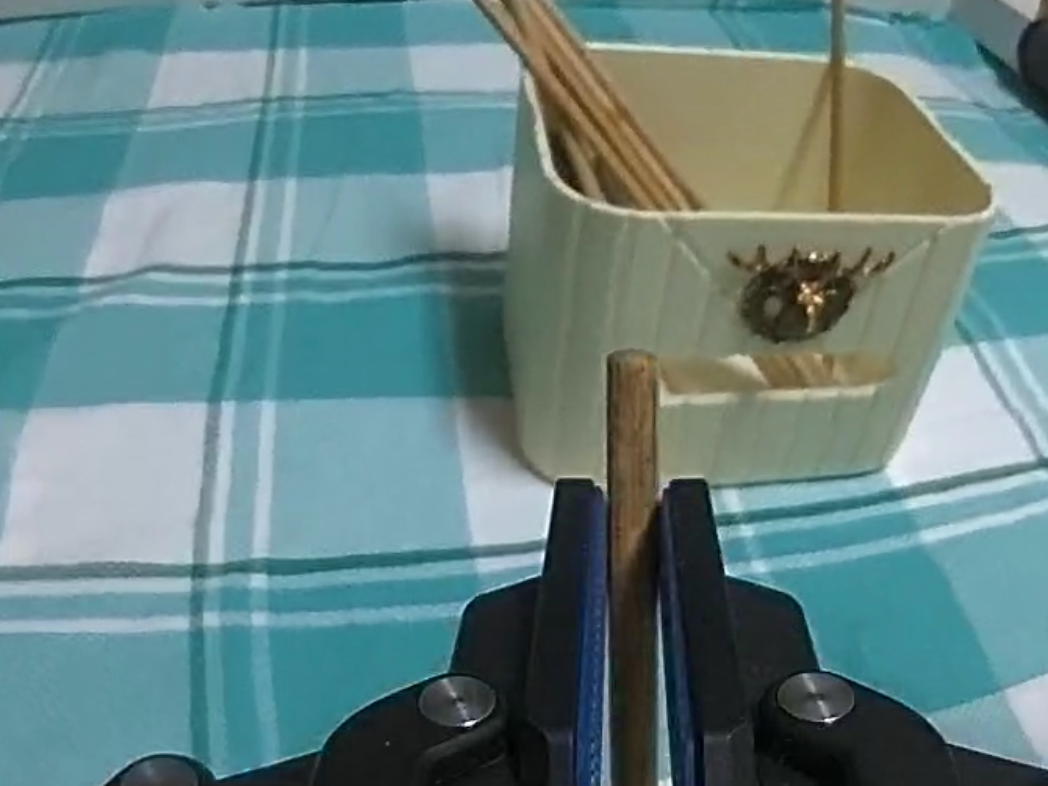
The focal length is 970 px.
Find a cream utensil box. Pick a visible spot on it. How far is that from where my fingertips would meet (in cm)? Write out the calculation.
Where the fingertips would meet: at (619, 516), depth ~ 13.1 cm
Cream utensil box: at (850, 296), depth ~ 31.2 cm
Ahead = object depth - fingertip depth = 31.2 - 13.1 = 18.1 cm
Right of the fingertips ~ 7.6 cm
Down from the fingertips ~ -2.4 cm
Total distance = sqrt(ahead**2 + right**2 + down**2) = sqrt(18.1**2 + 7.6**2 + (-2.4)**2) = 19.8 cm
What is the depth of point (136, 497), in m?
0.313
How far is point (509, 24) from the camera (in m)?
0.359
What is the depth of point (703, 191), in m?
0.431
